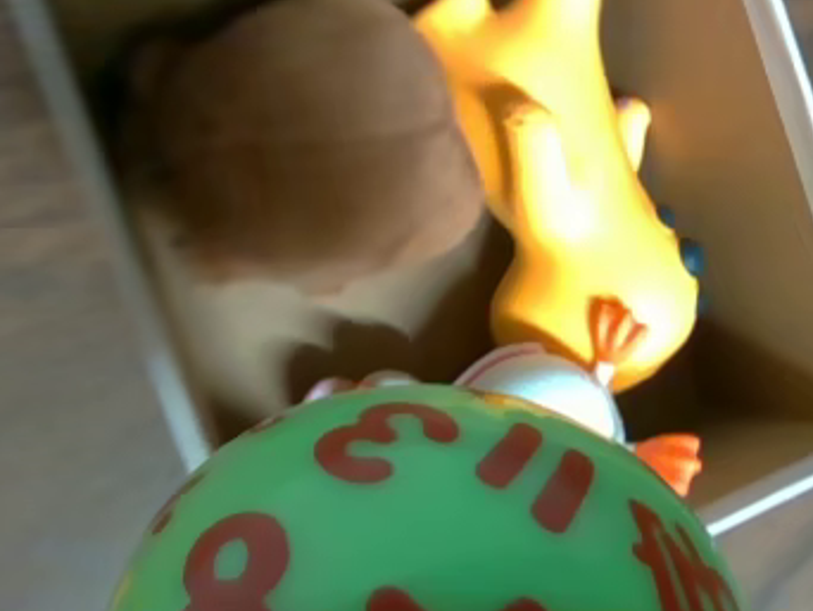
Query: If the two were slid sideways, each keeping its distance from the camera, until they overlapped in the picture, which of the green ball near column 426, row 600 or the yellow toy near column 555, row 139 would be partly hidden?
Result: The yellow toy.
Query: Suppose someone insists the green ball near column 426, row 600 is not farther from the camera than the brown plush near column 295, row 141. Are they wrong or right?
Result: Right.
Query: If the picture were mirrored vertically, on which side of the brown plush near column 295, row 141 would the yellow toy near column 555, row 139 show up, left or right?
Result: Right.
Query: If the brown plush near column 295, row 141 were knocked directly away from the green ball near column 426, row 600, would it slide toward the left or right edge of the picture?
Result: Left.
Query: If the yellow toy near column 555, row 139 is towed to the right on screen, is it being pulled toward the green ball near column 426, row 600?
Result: No.
